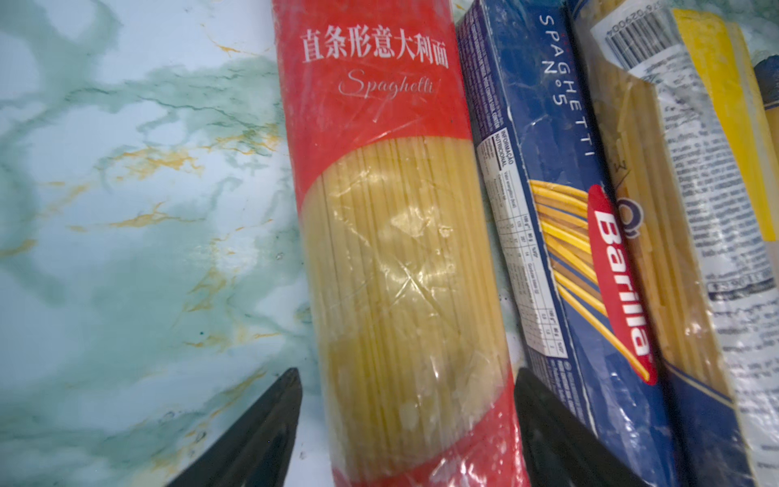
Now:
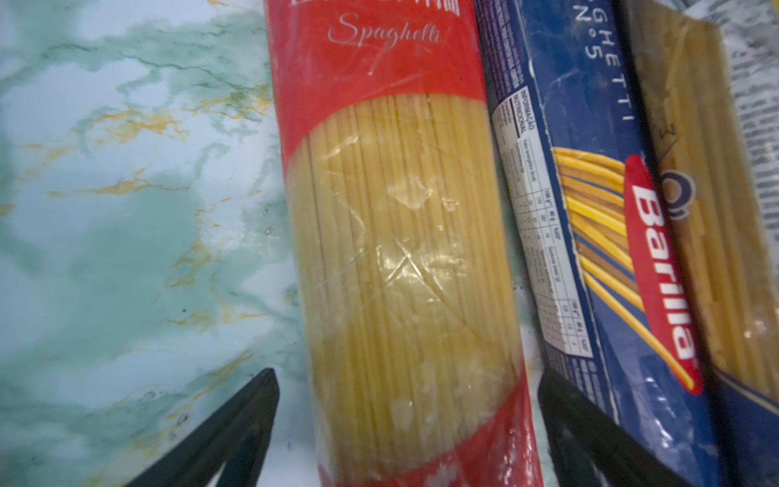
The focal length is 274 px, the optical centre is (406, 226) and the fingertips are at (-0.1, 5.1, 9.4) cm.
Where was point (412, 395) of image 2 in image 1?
[417, 398]
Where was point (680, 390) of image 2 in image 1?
[639, 381]
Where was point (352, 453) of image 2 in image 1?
[366, 453]
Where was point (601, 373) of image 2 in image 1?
[574, 371]
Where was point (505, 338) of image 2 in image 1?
[494, 344]
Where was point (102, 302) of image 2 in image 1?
[123, 329]
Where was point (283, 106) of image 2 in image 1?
[298, 149]
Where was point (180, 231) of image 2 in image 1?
[197, 259]
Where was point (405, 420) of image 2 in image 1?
[411, 421]
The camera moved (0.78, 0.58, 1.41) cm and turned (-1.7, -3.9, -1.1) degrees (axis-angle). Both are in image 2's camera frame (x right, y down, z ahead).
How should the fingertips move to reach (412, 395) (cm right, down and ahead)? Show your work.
Same point in image 1: (417, 398)
Lens distortion: small
Without the rotation = (417, 398) rotated by (1.7, 3.9, 1.1) degrees = (432, 388)
Disparity in x = 432 - 412 = 20 px
Pixels from centre = 432 - 406 = 26 px
Depth = (focal length * move right - pixels from centre * move ahead) / disparity = (274 * 0.78 - 26 * 1.41) / 20 = (213.72 - 36.66) / 20 = 177.06 / 20 = 8.9 cm
Right of the camera: about 0.2 cm
Down from the camera: about 5.1 cm
Offset = (right, down, depth) - fingertips = (0.2, 5.1, 8.9) - (-0.1, 5.1, 9.4) = (0.3, 0.0, -0.5) cm
If I closed now, would that point be between the fingertips? yes
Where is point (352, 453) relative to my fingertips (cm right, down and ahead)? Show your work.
Same point in image 1: (366, 453)
Lens distortion: small
Without the rotation = (366, 453) rotated by (1.7, 3.9, 1.1) degrees = (381, 437)
Disparity in x = 381 - 352 = 29 px
Pixels from centre = 381 - 406 = -25 px
Depth = (focal length * move right - pixels from centre * move ahead) / disparity = (274 * 0.78 - (-25) * 1.41) / 29 = (213.72 - (-35.25)) / 29 = 248.97 / 29 = 8.6 cm
Right of the camera: about -1.7 cm
Down from the camera: about 6.7 cm
Offset = (right, down, depth) - fingertips = (-1.7, 6.7, 8.6) - (-0.1, 5.1, 9.4) = (-1.6, 1.6, -0.8) cm
If I closed now, would that point be between the fingertips? maybe
